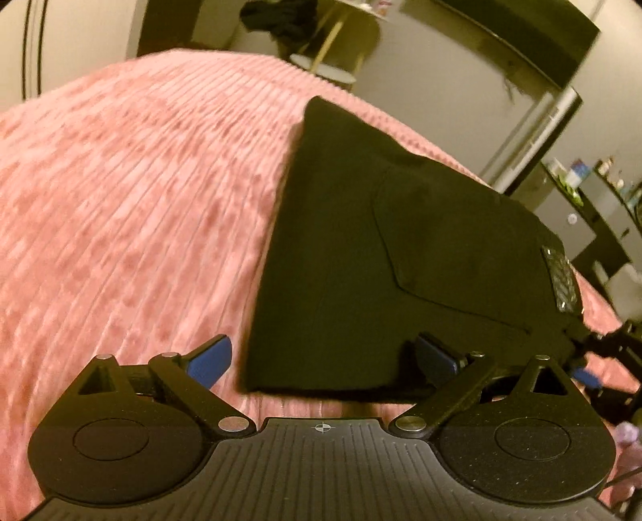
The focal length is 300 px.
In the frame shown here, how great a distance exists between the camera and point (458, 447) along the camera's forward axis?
0.166 feet

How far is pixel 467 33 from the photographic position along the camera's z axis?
1.18 meters

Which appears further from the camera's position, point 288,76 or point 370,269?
point 288,76

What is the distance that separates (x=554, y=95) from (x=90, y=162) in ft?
6.34

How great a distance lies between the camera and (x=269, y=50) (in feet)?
4.49

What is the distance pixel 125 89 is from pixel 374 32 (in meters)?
1.75

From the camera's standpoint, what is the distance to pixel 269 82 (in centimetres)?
37.0

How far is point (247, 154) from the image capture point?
251mm

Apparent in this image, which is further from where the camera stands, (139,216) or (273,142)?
(273,142)

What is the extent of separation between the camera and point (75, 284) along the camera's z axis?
12.7 centimetres

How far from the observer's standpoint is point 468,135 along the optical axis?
1548 mm

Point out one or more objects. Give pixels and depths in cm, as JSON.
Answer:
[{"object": "folded black pants", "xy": [361, 257], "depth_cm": 18.3}, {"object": "pink bedspread", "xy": [120, 200], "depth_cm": 17.1}]

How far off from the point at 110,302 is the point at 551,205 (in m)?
1.64

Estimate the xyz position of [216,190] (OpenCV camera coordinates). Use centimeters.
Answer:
(-8.1, -5.8, 21.2)

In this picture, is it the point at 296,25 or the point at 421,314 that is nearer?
the point at 421,314

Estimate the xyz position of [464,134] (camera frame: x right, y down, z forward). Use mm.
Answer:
(853, -812, 1552)

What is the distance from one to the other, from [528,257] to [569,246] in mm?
1466

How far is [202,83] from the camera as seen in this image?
0.30 metres
